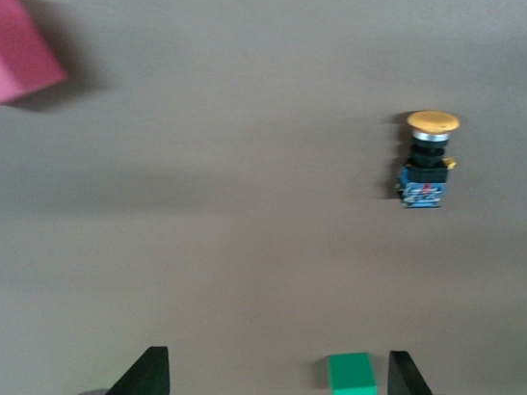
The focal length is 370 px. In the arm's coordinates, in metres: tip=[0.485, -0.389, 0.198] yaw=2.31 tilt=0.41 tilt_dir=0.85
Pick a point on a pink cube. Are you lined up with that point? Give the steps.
Pink cube: pixel (19, 52)
Going straight down, the gripper lands at: (279, 192)
Error right in the image ≈ -0.165 m
Error up in the image ≈ 0.123 m
Image right, in the arm's axes = (cos(yaw), sin(yaw)) = (cos(2.31), sin(2.31)) = (-0.674, 0.739)
Image up, in the arm's axes = (-sin(yaw), cos(yaw)) = (-0.739, -0.674)
Move = error right * image right + error up * image up = -0.165 * (-0.674, 0.739) + 0.123 * (-0.739, -0.674) = (0.020, -0.205) m
Target = tip + move = (0.485, -0.389) + (0.020, -0.205) = (0.505, -0.594) m
Distance to move = sqrt(0.020^2 + (-0.205)^2) = 0.206 m
Lined up (within 0.02 m)? 0.206 >= 0.02, so no
